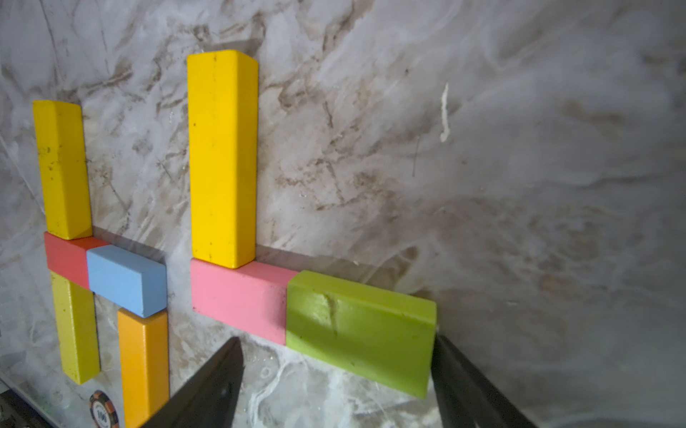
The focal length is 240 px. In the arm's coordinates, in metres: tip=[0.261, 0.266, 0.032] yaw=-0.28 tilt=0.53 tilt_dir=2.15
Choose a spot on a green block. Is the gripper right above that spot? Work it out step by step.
Green block: pixel (363, 327)
Where the gripper would land: (341, 347)
Offset right in the picture ~ 0.009 m
Offset up in the picture ~ 0.010 m
Picture right, in the arm's axes = (cos(yaw), sin(yaw)) = (cos(-0.28), sin(-0.28)) = (0.961, -0.276)
Picture up, in the arm's axes = (-sin(yaw), cos(yaw)) = (0.276, 0.961)
Move = offset right * picture right + offset up * picture up = 0.009 * (0.961, -0.276) + 0.010 * (0.276, 0.961) = (0.011, 0.007) m
Goal = tip + move = (0.261, 0.266) + (0.011, 0.007) = (0.272, 0.273) m
Distance to move = sqrt(0.011**2 + 0.007**2) = 0.013 m
Lined up (within 0.02 m)? 0.013 < 0.02, so yes
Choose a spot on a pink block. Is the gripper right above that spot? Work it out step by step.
Pink block: pixel (239, 296)
Where the gripper would land: (341, 347)
Offset right in the picture ~ -0.052 m
Offset up in the picture ~ 0.011 m
Picture right, in the arm's axes = (cos(yaw), sin(yaw)) = (cos(-0.28), sin(-0.28)) = (0.961, -0.276)
Picture up, in the arm's axes = (-sin(yaw), cos(yaw)) = (0.276, 0.961)
Move = offset right * picture right + offset up * picture up = -0.052 * (0.961, -0.276) + 0.011 * (0.276, 0.961) = (-0.047, 0.025) m
Goal = tip + move = (0.261, 0.266) + (-0.047, 0.025) = (0.214, 0.291) m
Distance to move = sqrt((-0.047)**2 + 0.025**2) = 0.053 m
Lined up (within 0.02 m)? 0.053 >= 0.02, so no
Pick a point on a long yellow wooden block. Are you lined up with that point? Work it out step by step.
Long yellow wooden block: pixel (144, 345)
Where the gripper would land: (341, 347)
Offset right in the picture ~ -0.134 m
Offset up in the picture ~ -0.036 m
Picture right, in the arm's axes = (cos(yaw), sin(yaw)) = (cos(-0.28), sin(-0.28)) = (0.961, -0.276)
Picture up, in the arm's axes = (-sin(yaw), cos(yaw)) = (0.276, 0.961)
Move = offset right * picture right + offset up * picture up = -0.134 * (0.961, -0.276) + (-0.036) * (0.276, 0.961) = (-0.139, 0.002) m
Goal = tip + move = (0.261, 0.266) + (-0.139, 0.002) = (0.122, 0.268) m
Distance to move = sqrt((-0.139)**2 + 0.002**2) = 0.139 m
Lined up (within 0.02 m)? 0.139 >= 0.02, so no
